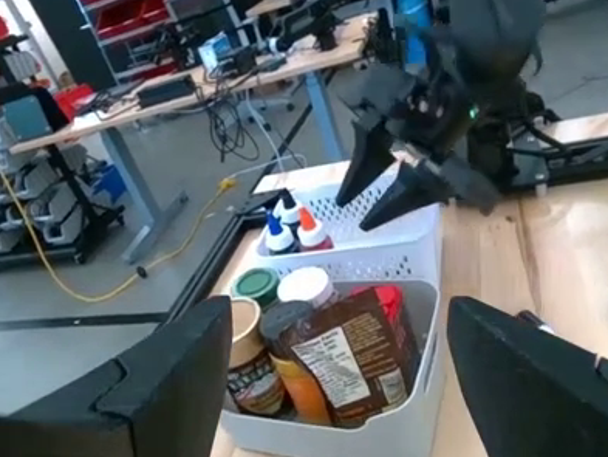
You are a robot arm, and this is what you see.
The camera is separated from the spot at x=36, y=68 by 2.8 m.
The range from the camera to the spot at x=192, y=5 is 3.7 m.
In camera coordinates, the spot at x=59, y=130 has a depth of 2.4 m.
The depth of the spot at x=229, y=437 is 0.4 m.
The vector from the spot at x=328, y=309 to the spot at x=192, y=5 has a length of 3.8 m.
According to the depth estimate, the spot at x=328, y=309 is 0.4 m from the camera.
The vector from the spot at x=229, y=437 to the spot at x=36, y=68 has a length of 3.0 m.
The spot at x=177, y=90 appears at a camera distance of 2.2 m.
